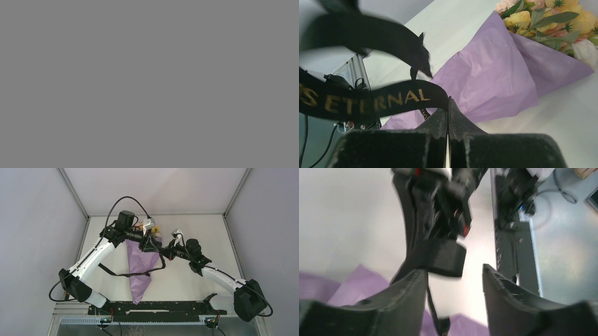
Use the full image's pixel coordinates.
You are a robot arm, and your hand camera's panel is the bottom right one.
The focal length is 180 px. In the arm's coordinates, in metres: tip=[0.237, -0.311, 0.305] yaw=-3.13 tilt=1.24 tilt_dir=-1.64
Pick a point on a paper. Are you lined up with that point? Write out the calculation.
Paper: pixel (357, 279)
Spot straight below the gripper: (429, 296)
Offset right in the image ~ -0.137 m
Offset up in the image ~ 0.022 m
Image right, in the arm's axes = (cos(yaw), sin(yaw)) = (cos(-3.13), sin(-3.13)) = (-1.000, -0.012)
Image up, in the arm's axes = (-sin(yaw), cos(yaw)) = (0.012, -1.000)
Move = offset right * image right + offset up * image up = -0.137 * (-1.000, -0.012) + 0.022 * (0.012, -1.000) = (0.137, -0.020) m
Goal = tip + move = (0.237, -0.311) + (0.137, -0.020) = (0.374, -0.331) m
Distance to move = sqrt(0.137**2 + (-0.020)**2) = 0.138 m
Lined up (within 0.02 m)? 0.138 >= 0.02, so no
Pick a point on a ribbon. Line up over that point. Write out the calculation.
Ribbon: pixel (442, 326)
Spot straight below the gripper: (429, 296)
Offset right in the image ~ 0.024 m
Offset up in the image ~ -0.064 m
Image right, in the arm's axes = (cos(yaw), sin(yaw)) = (cos(-3.13), sin(-3.13)) = (-1.000, -0.012)
Image up, in the arm's axes = (-sin(yaw), cos(yaw)) = (0.012, -1.000)
Move = offset right * image right + offset up * image up = 0.024 * (-1.000, -0.012) + (-0.064) * (0.012, -1.000) = (-0.025, 0.064) m
Goal = tip + move = (0.237, -0.311) + (-0.025, 0.064) = (0.212, -0.247) m
Distance to move = sqrt((-0.025)**2 + 0.064**2) = 0.069 m
Already lined up (within 0.02 m)? 0.069 >= 0.02, so no
